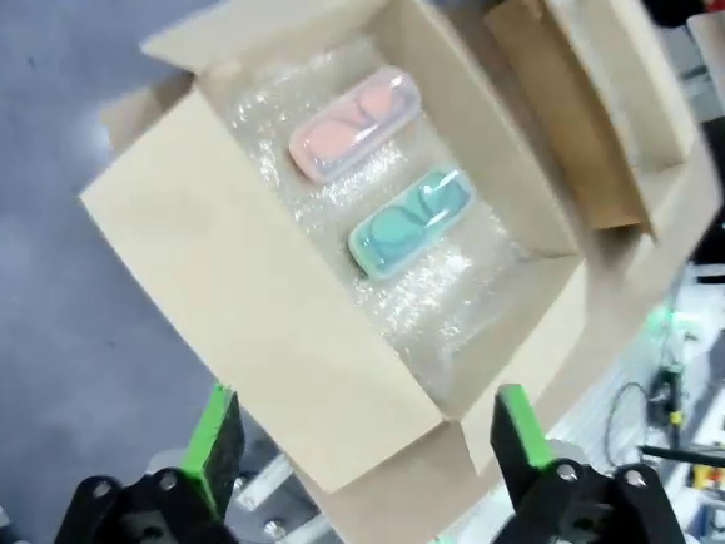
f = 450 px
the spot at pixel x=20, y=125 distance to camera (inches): 41
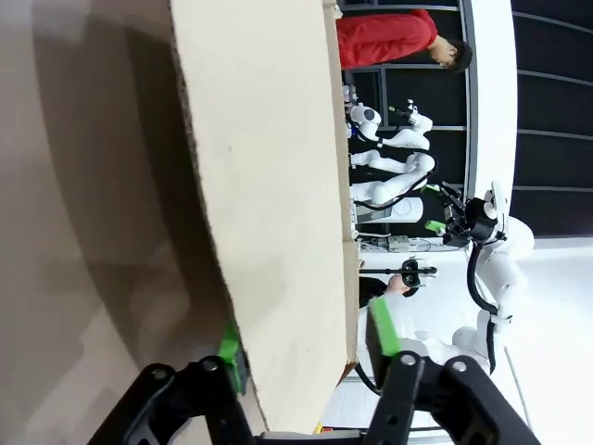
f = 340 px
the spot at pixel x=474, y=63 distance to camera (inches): 134
